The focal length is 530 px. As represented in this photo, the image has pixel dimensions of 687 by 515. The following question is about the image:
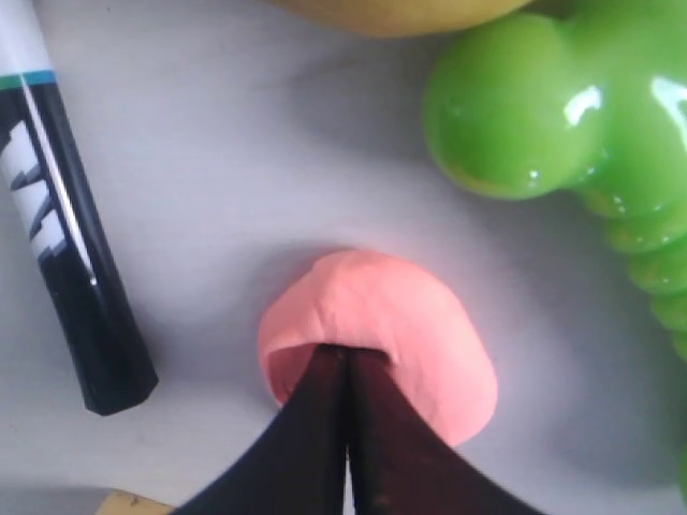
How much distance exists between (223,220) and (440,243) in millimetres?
50

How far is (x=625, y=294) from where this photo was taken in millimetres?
121

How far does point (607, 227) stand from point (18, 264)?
133 millimetres

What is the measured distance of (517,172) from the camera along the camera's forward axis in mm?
88

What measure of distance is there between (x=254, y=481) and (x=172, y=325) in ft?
0.24

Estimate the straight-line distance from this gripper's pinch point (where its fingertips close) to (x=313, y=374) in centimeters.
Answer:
2.3

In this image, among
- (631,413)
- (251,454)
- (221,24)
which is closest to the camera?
(251,454)

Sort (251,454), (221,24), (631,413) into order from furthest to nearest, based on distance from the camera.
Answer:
1. (631,413)
2. (221,24)
3. (251,454)

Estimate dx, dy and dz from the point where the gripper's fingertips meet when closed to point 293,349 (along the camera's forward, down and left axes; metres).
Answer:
(-0.003, -0.009, 0.012)

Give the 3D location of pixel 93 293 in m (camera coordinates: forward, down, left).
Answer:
(0.120, 0.013, 0.056)

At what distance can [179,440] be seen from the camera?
0.481 feet

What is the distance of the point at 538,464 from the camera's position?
13.9cm

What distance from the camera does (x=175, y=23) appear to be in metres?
0.11

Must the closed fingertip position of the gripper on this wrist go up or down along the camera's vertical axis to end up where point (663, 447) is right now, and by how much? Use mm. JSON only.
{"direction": "down", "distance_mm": 19}

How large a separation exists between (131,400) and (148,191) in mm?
50

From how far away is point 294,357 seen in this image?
0.389ft

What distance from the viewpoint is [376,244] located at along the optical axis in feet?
0.40

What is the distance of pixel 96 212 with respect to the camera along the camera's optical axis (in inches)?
4.69

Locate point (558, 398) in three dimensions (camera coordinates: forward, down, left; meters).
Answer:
(0.132, 0.040, -0.053)

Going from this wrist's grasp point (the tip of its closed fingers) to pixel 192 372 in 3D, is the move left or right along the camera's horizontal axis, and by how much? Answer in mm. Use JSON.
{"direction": "left", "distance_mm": 40}

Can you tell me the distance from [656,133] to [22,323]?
14.7 cm

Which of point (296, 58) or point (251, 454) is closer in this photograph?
point (251, 454)

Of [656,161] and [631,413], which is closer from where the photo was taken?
[656,161]

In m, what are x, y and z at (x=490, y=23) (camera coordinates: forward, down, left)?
(0.086, -0.034, -0.024)

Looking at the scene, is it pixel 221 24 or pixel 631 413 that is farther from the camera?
pixel 631 413

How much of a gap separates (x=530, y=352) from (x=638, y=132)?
2.43 inches

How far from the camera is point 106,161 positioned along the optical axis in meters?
0.12
